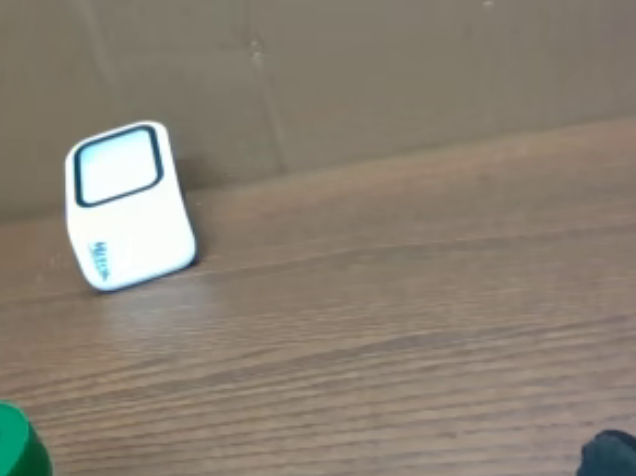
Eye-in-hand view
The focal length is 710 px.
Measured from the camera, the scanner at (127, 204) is 0.519 m away.
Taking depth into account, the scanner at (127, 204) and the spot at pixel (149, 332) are 0.103 m apart.
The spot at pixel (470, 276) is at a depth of 0.448 m.
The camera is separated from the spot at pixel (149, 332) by 0.476 m.
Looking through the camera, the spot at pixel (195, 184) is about 0.679 m away.
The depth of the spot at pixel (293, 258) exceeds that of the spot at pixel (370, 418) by 0.155 m.
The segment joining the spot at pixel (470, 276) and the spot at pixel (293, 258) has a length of 0.131 m.
